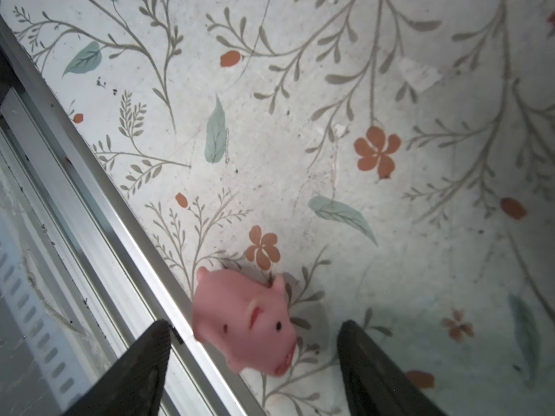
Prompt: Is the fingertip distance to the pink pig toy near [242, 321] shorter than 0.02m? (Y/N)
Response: Y

